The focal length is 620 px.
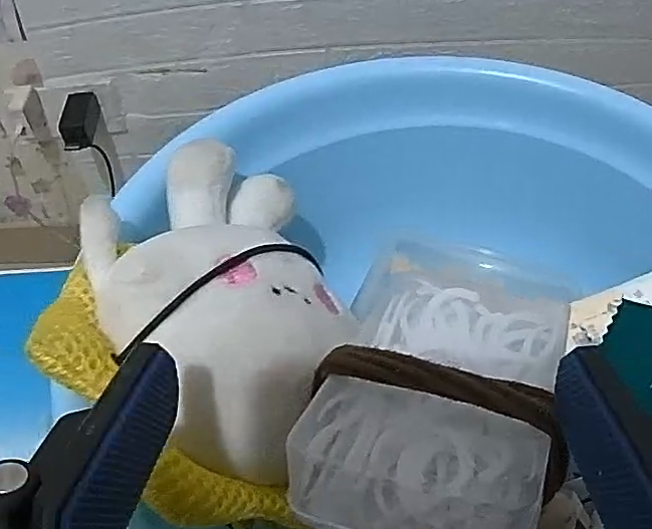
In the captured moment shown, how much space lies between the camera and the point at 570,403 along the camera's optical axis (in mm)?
104

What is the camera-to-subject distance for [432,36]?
2.373ft

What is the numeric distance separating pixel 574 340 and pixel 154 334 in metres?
0.140

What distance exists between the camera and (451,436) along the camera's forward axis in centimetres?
12.0

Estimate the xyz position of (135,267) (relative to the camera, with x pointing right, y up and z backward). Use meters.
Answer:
(-0.050, -0.002, -0.158)

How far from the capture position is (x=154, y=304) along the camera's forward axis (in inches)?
5.82

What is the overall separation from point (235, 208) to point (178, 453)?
92 mm

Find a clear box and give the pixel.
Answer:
[420,462]

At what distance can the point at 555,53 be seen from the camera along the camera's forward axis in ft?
2.427

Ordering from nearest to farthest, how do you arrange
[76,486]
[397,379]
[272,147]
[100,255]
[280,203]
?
1. [76,486]
2. [397,379]
3. [100,255]
4. [280,203]
5. [272,147]

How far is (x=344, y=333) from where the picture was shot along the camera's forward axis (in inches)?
6.20

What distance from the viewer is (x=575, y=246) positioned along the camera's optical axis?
10.29 inches

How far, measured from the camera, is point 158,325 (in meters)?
0.144

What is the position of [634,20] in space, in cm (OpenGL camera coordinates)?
(40.8, 31.5, -69.3)

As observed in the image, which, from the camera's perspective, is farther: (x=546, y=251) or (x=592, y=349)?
(x=546, y=251)

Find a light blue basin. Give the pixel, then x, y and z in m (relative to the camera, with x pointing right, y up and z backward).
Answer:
(460, 80), at (0.058, 0.079, -0.254)

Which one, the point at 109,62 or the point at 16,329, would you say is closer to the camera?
the point at 16,329

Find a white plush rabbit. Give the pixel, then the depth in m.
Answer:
(239,311), 0.148 m

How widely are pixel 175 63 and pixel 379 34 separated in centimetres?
26.4

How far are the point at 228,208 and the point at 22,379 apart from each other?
0.155 meters
